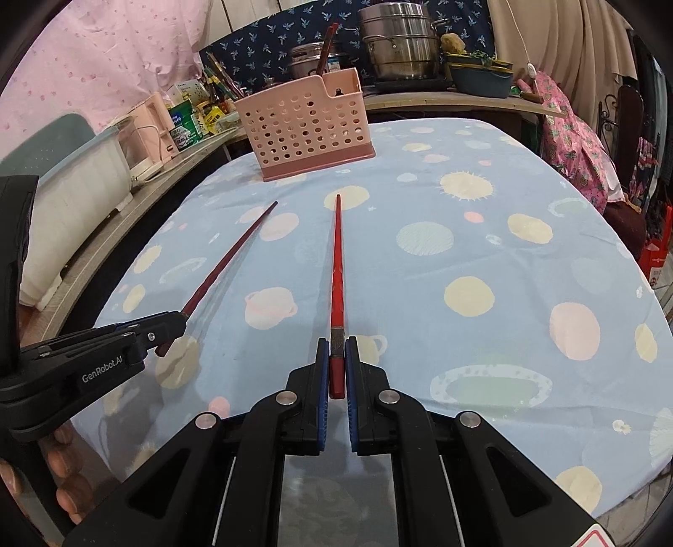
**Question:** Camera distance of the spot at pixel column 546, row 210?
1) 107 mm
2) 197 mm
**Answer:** 2

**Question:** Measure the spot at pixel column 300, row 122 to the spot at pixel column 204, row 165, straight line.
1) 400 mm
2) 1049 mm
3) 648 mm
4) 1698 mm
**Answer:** 1

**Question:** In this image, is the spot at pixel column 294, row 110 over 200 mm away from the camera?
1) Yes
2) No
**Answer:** 1

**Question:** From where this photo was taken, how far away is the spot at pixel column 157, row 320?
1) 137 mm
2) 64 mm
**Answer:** 1

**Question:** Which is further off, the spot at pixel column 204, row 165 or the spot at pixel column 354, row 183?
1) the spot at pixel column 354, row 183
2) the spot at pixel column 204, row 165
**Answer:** 2

